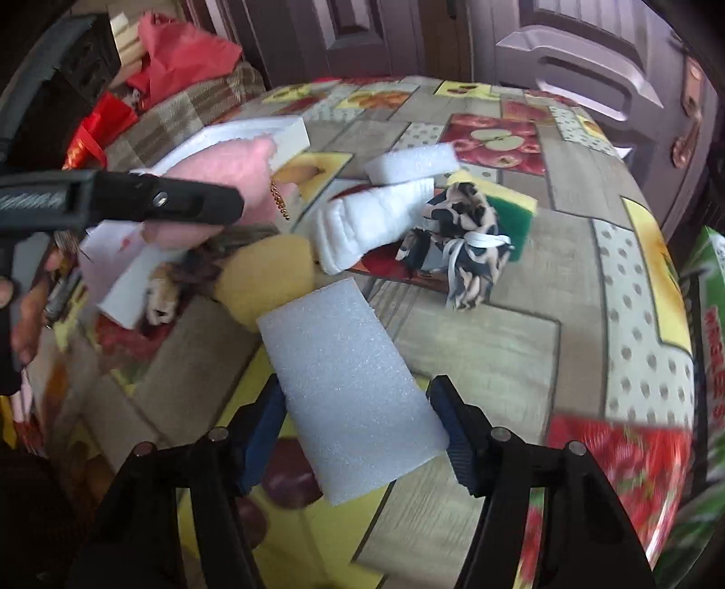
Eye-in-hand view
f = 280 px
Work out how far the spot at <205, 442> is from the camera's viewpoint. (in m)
~0.068 metres.

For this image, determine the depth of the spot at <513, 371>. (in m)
~0.128 metres.

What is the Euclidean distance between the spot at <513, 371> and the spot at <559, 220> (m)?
~0.136 metres.

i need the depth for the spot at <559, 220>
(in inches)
~6.8 inches.

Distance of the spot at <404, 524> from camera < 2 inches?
No.

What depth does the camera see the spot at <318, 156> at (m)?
~0.289 metres.

